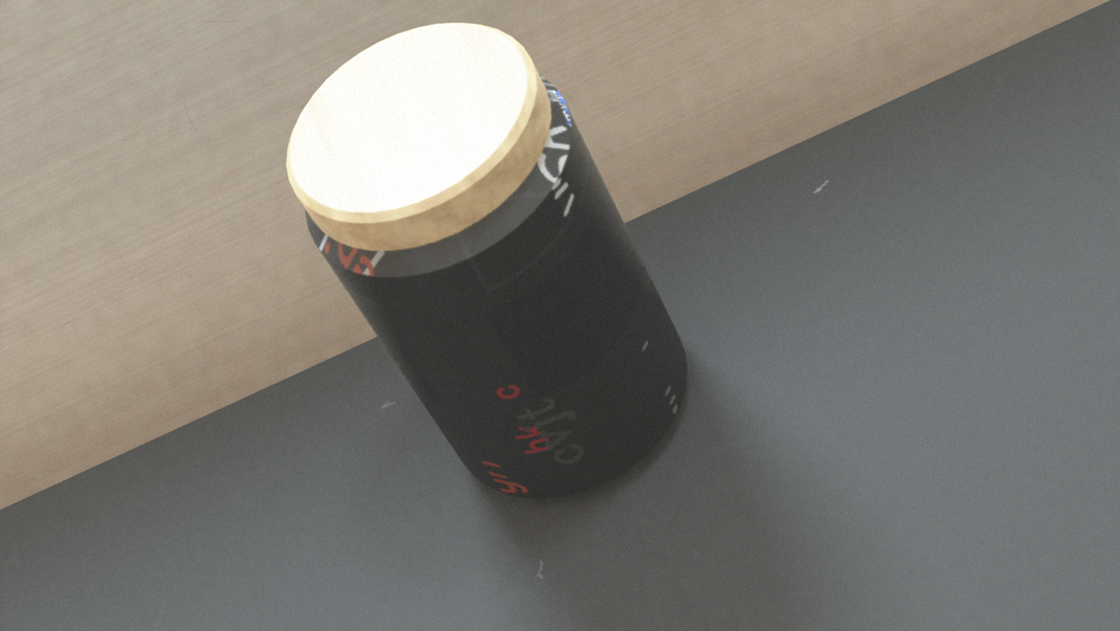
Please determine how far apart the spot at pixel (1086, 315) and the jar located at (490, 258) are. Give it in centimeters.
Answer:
Best guess: 18.0 cm.
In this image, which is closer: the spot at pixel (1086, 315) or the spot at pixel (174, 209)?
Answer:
The closer one is the spot at pixel (1086, 315).
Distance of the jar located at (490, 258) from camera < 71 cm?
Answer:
yes
